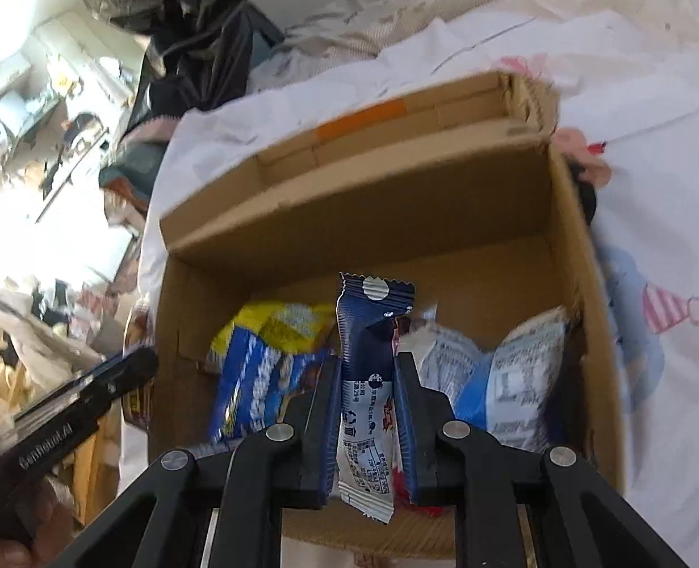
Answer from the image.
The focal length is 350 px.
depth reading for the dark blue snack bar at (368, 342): 12.1 cm
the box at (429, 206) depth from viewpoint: 19.9 cm
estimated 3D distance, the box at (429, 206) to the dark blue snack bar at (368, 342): 11.0 cm
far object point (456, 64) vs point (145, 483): Point (456, 64)
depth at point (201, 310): 27.8 cm
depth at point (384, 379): 11.9 cm
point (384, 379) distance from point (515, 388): 8.1 cm
